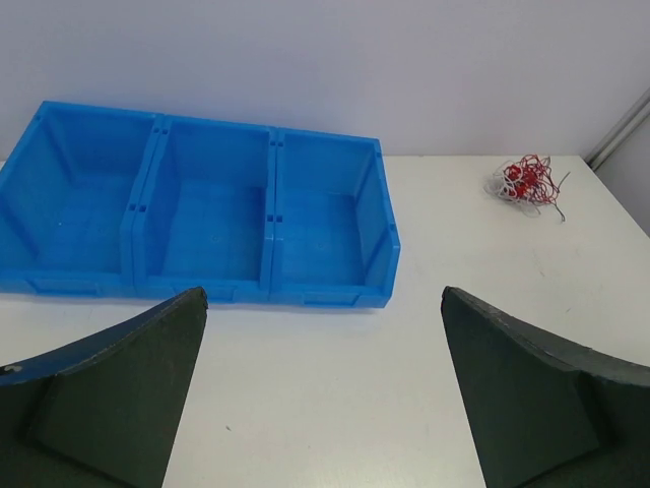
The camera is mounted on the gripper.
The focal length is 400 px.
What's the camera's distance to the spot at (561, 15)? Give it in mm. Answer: Approx. 593 millimeters.
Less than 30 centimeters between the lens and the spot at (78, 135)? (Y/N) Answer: N.
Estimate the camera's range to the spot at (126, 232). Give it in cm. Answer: Approx. 42.3 centimeters.
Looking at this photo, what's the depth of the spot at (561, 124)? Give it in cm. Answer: Approx. 78.9 centimeters.
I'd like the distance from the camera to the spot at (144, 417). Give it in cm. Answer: Approx. 10.0 centimeters.
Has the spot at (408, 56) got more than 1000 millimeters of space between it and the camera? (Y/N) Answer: N.
